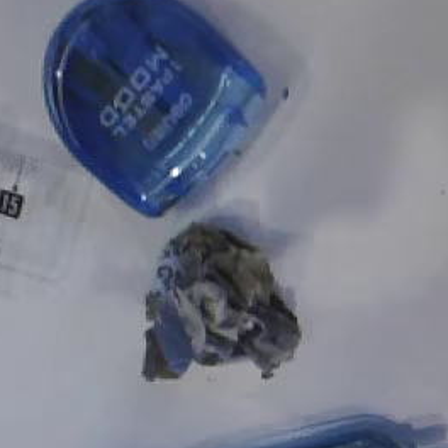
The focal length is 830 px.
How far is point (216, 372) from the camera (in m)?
0.193
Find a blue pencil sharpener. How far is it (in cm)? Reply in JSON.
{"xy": [156, 102], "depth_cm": 16.0}
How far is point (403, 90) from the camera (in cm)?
17.8
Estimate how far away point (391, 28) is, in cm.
17.5
